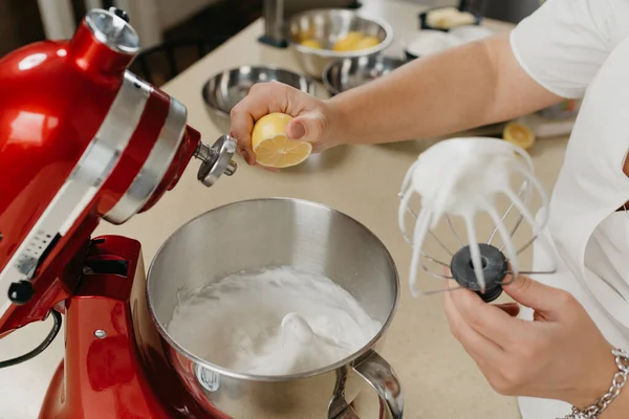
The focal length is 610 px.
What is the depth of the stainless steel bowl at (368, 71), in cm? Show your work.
Edges: (327, 89), (405, 59)
True size ≈ 19.4 cm
Size in the image = √((405 − 327)² + (89 − 59)²) = 84 px
Depth = focal length × true size / size in the image = 610 × 19.4 / 84 = 140.9 cm
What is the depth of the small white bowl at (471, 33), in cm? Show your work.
Edges: (449, 31), (493, 33)
True size ≈ 10.9 cm
Size in the image = √((493 − 449)² + (33 − 31)²) = 44 px
Depth = focal length × true size / size in the image = 610 × 10.9 / 44 = 151.1 cm
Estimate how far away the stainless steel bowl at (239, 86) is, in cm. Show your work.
Edges: (205, 106), (315, 82)
True size ≈ 25.1 cm
Size in the image = √((315 − 205)² + (106 − 82)²) = 113 px
Depth = focal length × true size / size in the image = 610 × 25.1 / 113 = 135.5 cm
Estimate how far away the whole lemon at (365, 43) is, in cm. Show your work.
Edges: (354, 45), (379, 40)
True size ≈ 6.1 cm
Size in the image = √((379 − 354)² + (45 − 40)²) = 25 px
Depth = focal length × true size / size in the image = 610 × 6.1 / 25 = 148.8 cm
